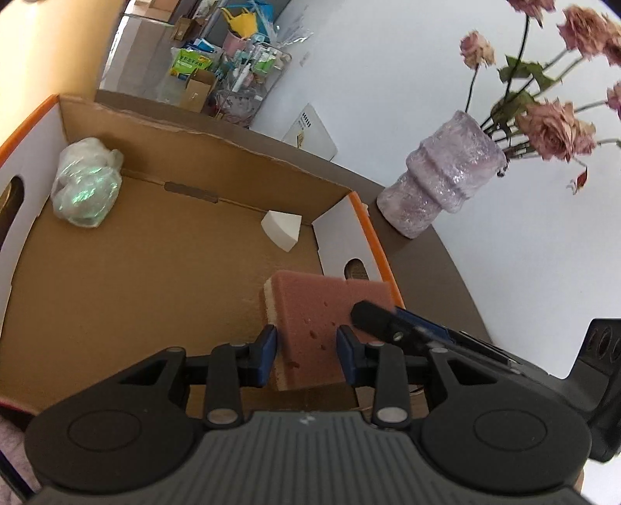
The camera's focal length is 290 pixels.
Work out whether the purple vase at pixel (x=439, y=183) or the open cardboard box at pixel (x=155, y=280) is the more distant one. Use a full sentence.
Of the pair the purple vase at pixel (x=439, y=183) and the open cardboard box at pixel (x=155, y=280), the one farther out is the purple vase.
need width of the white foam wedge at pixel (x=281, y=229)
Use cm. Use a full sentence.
The width of the white foam wedge at pixel (x=281, y=229) is 3.9 centimetres.
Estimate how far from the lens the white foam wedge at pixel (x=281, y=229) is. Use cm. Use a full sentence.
The distance from the camera to the white foam wedge at pixel (x=281, y=229) is 29.1 centimetres.
